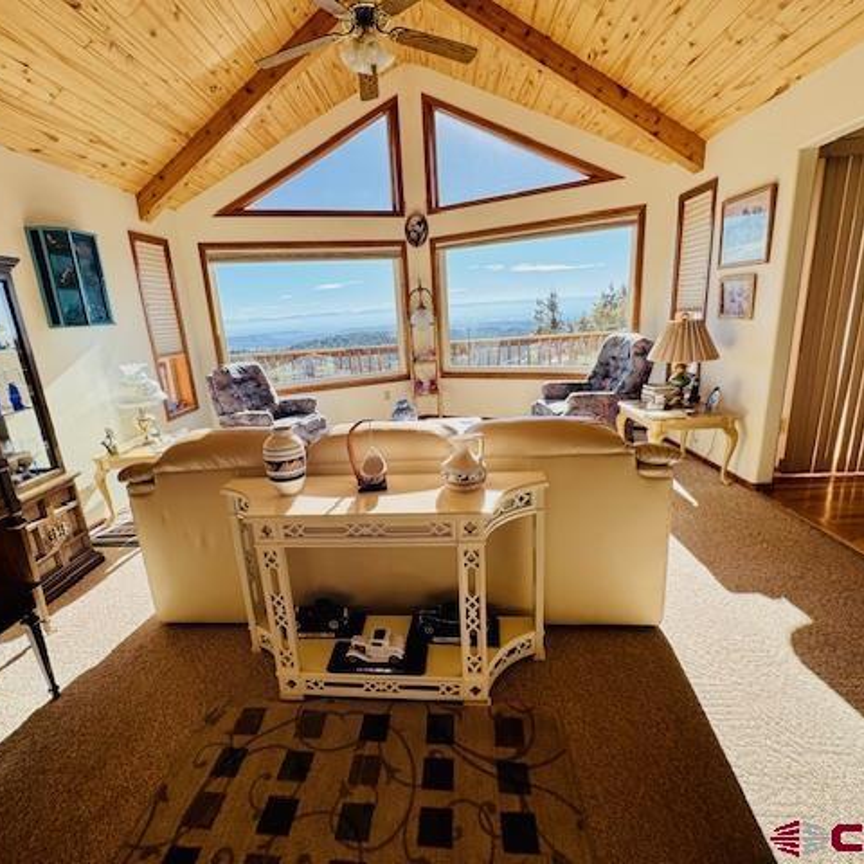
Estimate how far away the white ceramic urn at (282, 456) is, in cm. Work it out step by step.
Opposite edges: (283, 427), (286, 495)
True size ≈ 24.3 cm
Apparent size = √((286 - 283)² + (495 - 427)²) = 68 px
Focal length ≈ 480 px
Depth = focal length × true size / apparent size = 480 × 24.3 / 68 = 171.5 cm
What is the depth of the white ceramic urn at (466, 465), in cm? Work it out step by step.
Opposite edges: (464, 433), (463, 491)
True size ≈ 19.2 cm
Apparent size = √((464 - 463)² + (491 - 433)²) = 58 px
Depth = focal length × true size / apparent size = 480 × 19.2 / 58 = 158.9 cm
